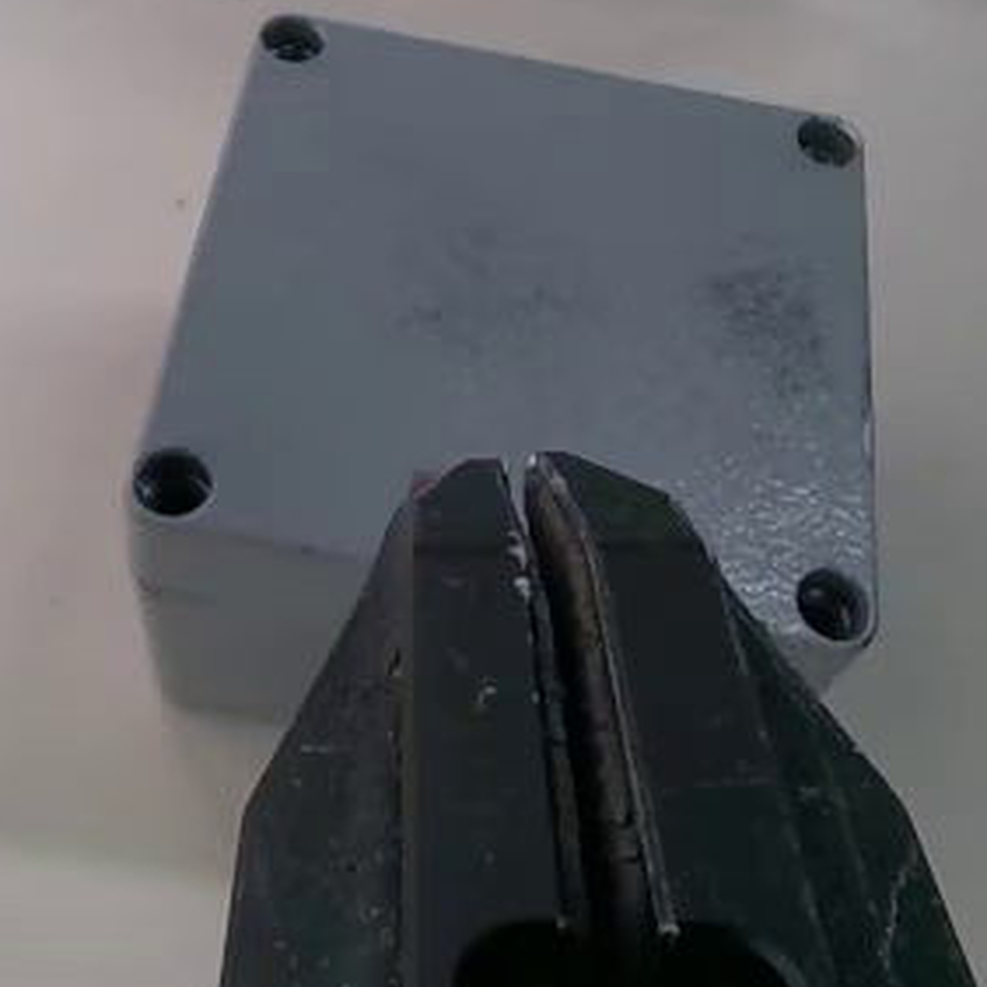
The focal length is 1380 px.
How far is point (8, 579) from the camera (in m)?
0.171
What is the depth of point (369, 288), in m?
0.140
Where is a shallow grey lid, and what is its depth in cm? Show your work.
Position in the image: (547, 299)
Edges: (162, 367), (869, 367)
Size in the image = 869 - 162 = 707 px
Actual size ≈ 7.2 cm
Distance from the camera = focal length * actual size / size in the image = 1380 * 7.2 / 707 = 14.1 cm
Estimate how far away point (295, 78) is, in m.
0.153
